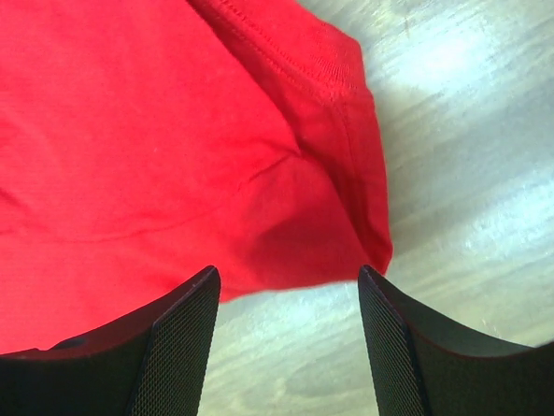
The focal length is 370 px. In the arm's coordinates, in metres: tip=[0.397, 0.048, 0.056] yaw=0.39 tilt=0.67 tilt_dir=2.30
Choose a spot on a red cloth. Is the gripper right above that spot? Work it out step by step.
Red cloth: pixel (181, 136)
Going straight down, the gripper lands at: (300, 258)
Gap right in the image ≈ -0.060 m
Gap up in the image ≈ 0.056 m
Image right, in the arm's axes = (cos(yaw), sin(yaw)) = (cos(0.39), sin(0.39)) = (0.925, 0.380)
Image up, in the arm's axes = (-sin(yaw), cos(yaw)) = (-0.380, 0.925)
Move = gap right × image right + gap up × image up = -0.060 × (0.925, 0.380) + 0.056 × (-0.380, 0.925) = (-0.077, 0.029) m
Goal = tip + move = (0.397, 0.048) + (-0.077, 0.029) = (0.320, 0.077) m
Distance to move = √((-0.077)² + 0.029²) = 0.082 m
Lined up (within 0.02 m)? 0.082 ≥ 0.02, so no
